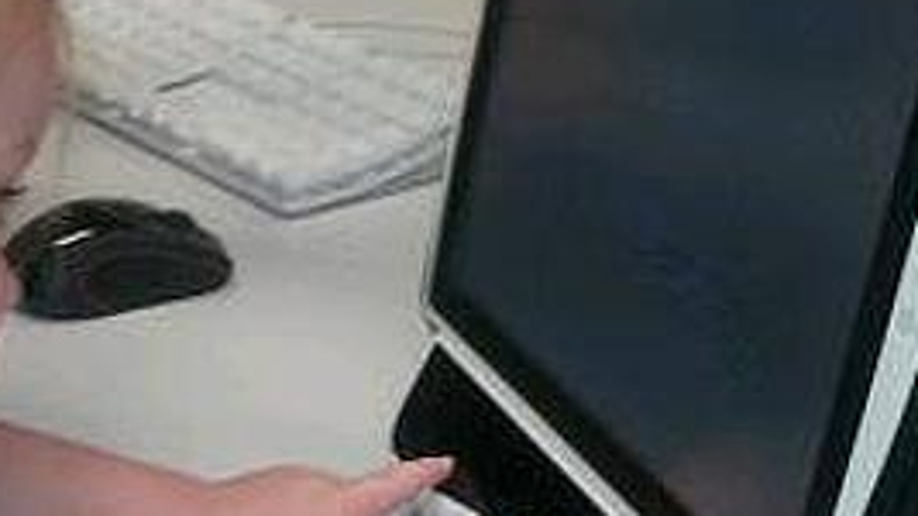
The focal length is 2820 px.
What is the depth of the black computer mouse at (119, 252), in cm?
115.0
